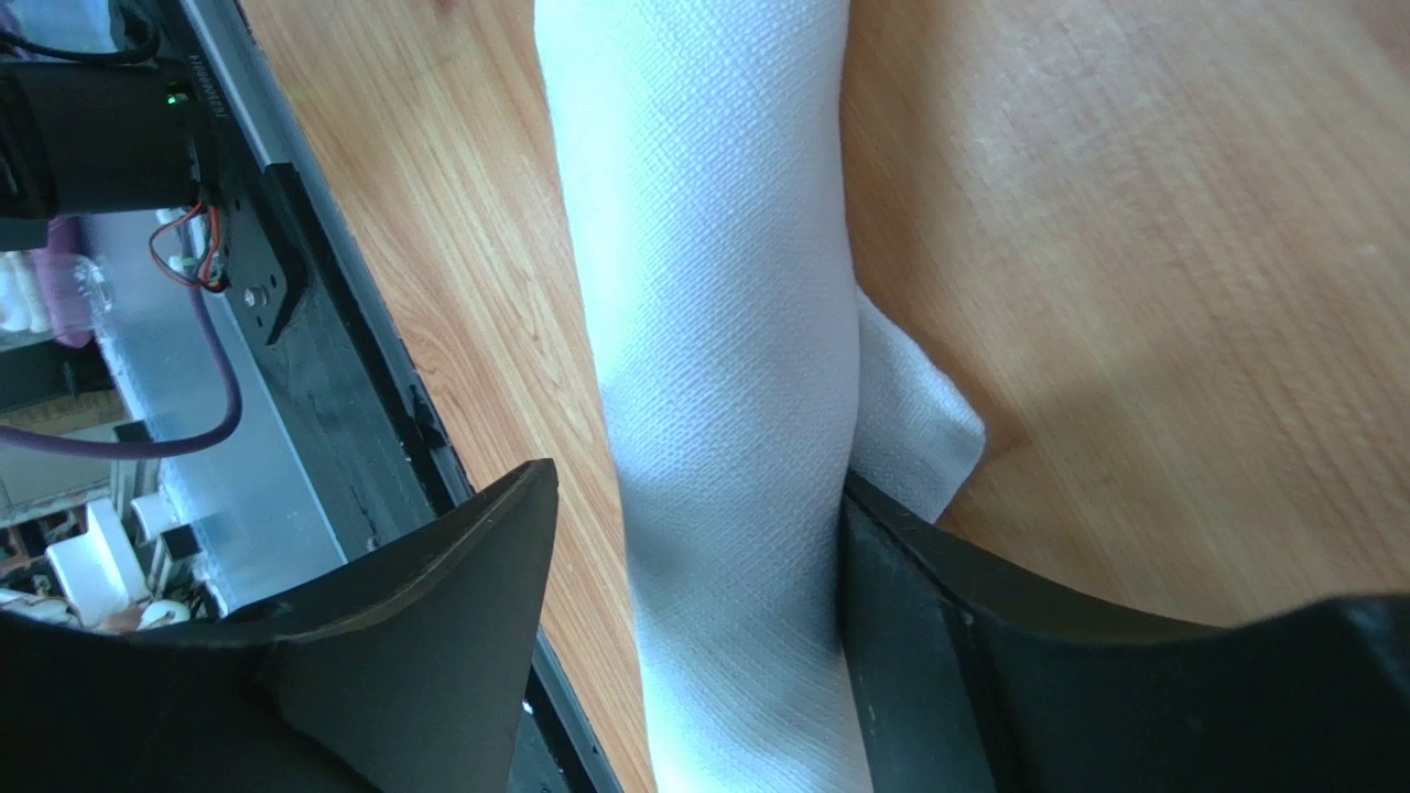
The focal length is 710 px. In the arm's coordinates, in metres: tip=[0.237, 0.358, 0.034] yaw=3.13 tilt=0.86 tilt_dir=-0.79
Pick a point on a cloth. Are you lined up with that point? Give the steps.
Cloth: pixel (766, 383)
Where the gripper would land if lowered straight down: (693, 475)
Offset right in the picture ≈ 0.025 m
Offset up in the picture ≈ 0.027 m
Picture right, in the arm's axes = (cos(yaw), sin(yaw)) = (cos(3.13), sin(3.13)) = (-1.000, 0.012)
Picture up, in the arm's axes = (-sin(yaw), cos(yaw)) = (-0.012, -1.000)
Move = offset right × picture right + offset up × picture up = 0.025 × (-1.000, 0.012) + 0.027 × (-0.012, -1.000) = (-0.025, -0.027) m
Target = tip + move = (0.237, 0.358) + (-0.025, -0.027) = (0.212, 0.331) m
Length of the move = √((-0.025)² + (-0.027)²) = 0.037 m
Lined up (within 0.02 m)? 0.037 ≥ 0.02, so no
